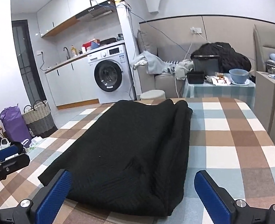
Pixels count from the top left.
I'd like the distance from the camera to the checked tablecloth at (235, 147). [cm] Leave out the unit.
25.9
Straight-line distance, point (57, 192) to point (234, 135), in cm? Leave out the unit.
35.7
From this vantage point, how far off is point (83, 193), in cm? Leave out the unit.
20.3
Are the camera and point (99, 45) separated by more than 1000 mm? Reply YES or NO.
YES
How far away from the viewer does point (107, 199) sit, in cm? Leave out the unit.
18.6
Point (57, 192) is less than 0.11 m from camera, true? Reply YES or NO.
YES
